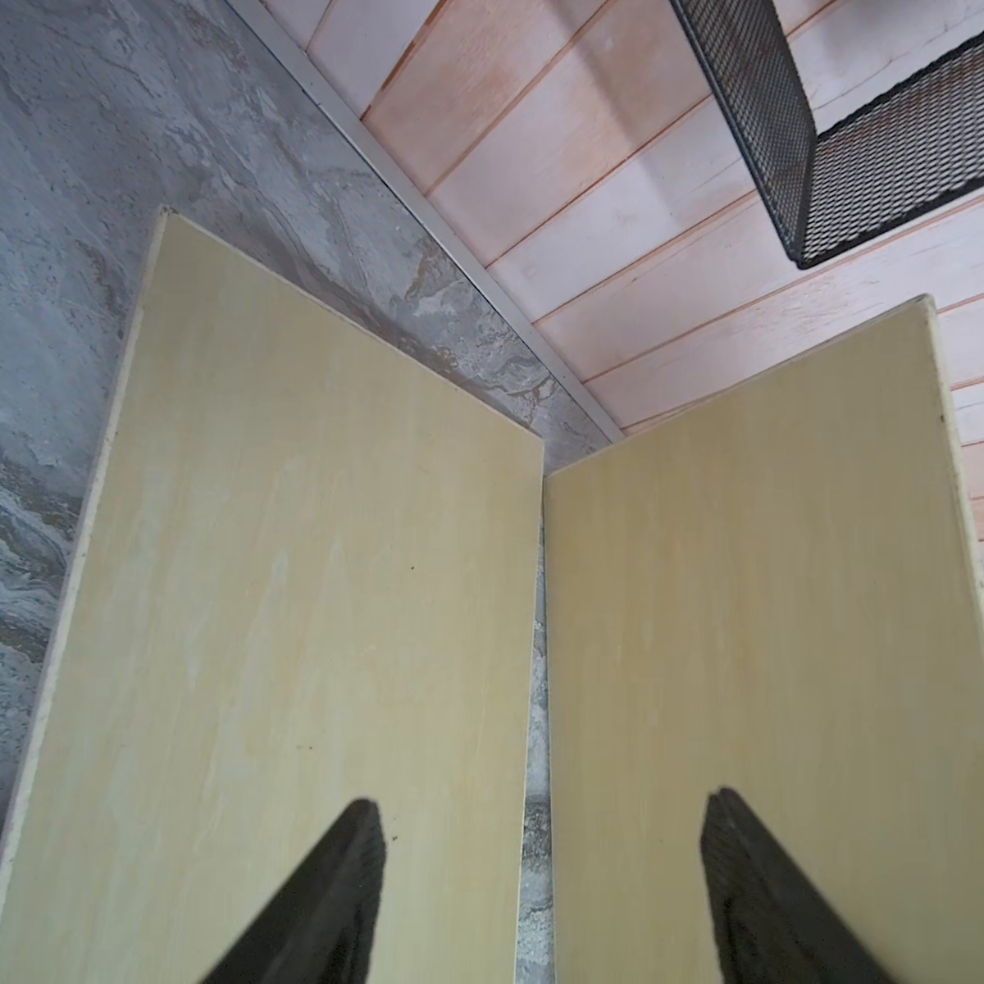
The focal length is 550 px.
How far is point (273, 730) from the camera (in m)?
0.25
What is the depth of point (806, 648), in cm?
27.2
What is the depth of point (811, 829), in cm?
26.0
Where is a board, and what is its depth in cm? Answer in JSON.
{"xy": [289, 661], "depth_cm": 25.9}
